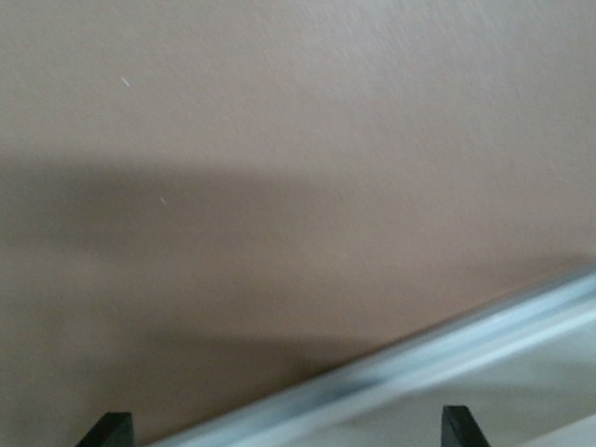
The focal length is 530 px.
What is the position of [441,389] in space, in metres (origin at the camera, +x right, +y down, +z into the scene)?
(0.060, 0.070, 0.217)

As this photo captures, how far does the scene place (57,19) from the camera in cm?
18.7

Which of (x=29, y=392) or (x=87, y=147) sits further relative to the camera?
(x=29, y=392)

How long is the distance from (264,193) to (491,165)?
0.090 meters

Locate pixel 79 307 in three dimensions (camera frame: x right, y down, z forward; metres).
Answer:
(-0.089, 0.034, 0.216)

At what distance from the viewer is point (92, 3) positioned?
0.609 feet

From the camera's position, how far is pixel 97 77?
0.192 meters

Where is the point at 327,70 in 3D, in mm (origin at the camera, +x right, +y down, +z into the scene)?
(11, -56, 193)

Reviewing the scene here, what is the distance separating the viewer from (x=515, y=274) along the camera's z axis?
21.7 cm

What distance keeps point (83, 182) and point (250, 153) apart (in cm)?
6.5

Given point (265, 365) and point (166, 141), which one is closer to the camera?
point (166, 141)

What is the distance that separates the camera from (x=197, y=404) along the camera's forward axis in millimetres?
230

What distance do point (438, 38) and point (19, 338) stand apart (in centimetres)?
20.4

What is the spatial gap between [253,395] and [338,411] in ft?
0.124

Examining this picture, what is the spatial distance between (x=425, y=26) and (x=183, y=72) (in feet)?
0.295

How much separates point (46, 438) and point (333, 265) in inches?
5.79

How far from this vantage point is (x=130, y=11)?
0.187 metres

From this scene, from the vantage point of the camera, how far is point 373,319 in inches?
8.69

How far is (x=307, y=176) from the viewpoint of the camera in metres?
0.204

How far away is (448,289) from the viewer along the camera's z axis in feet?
0.714

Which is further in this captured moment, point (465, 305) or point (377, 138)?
point (465, 305)
